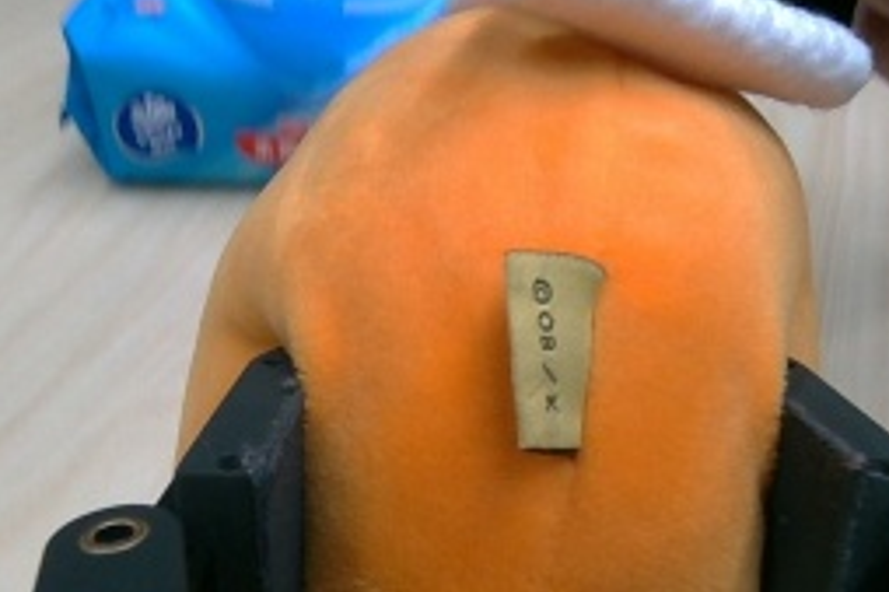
Input: Could you estimate how far the orange plush toy at [516, 260] is from the camera? Give it in inches.
Output: About 3.1 inches
Input: Where along the depth axis is the small beige label at [558, 281], counting from the camera? Give it in inches.
Output: About 3.1 inches
Input: How big is the small beige label at [558, 281] along its longest side? Give it in inches.
Output: About 0.8 inches
